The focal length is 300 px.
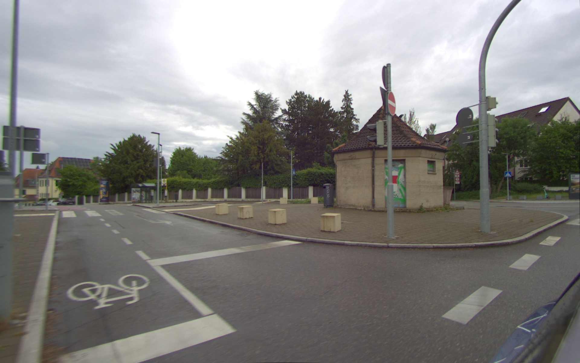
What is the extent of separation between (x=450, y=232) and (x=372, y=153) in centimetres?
528

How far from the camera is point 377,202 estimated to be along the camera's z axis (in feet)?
41.2

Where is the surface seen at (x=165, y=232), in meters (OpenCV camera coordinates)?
(-3.64, 1.57, 9.01)

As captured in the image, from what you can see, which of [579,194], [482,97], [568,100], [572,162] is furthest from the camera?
[568,100]

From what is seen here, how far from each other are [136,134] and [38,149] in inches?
1329

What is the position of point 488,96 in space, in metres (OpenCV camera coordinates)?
(5.58, -2.17, 8.28)

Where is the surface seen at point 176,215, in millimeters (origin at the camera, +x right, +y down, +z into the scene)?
(-5219, 1708, 14237)

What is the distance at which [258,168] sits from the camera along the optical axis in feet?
111

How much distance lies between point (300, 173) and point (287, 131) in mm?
16232

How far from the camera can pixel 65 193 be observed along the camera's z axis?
61.8 meters

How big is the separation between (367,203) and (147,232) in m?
8.54

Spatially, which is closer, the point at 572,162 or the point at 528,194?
the point at 528,194

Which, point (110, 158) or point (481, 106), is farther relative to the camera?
point (110, 158)

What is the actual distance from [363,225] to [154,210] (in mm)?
12830

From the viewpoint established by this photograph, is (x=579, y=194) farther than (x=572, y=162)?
No

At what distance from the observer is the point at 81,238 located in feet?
25.8

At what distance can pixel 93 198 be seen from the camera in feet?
184

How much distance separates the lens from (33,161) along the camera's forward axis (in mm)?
16229

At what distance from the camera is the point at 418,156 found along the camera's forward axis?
1238cm

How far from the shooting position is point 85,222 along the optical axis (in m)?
11.1

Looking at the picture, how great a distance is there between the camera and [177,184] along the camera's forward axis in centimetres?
4191

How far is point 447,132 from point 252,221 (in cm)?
7273

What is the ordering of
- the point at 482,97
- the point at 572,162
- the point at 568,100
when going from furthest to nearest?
1. the point at 568,100
2. the point at 572,162
3. the point at 482,97
